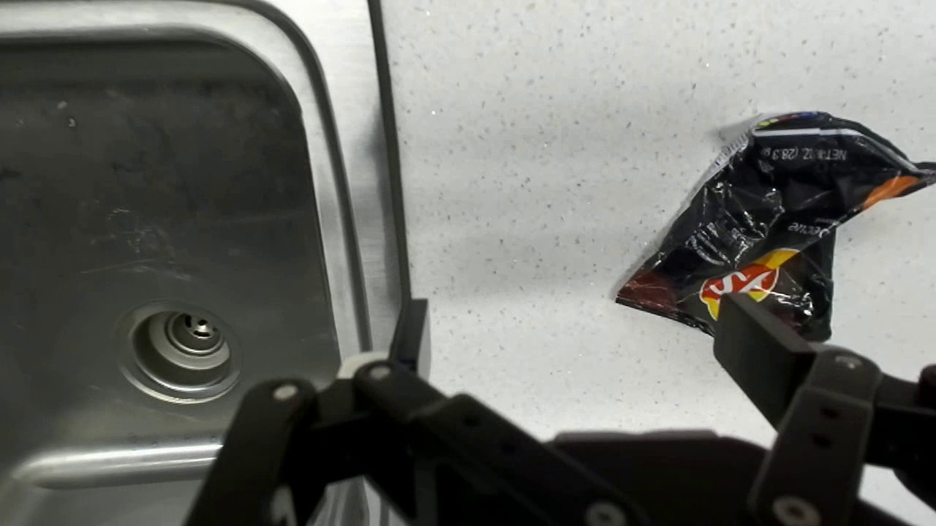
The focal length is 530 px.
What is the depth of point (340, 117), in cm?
28.6
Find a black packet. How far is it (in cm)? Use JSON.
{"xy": [804, 172], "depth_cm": 29.3}
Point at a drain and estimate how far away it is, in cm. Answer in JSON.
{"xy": [183, 362], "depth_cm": 52.9}
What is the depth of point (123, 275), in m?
0.463
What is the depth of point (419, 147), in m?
0.300
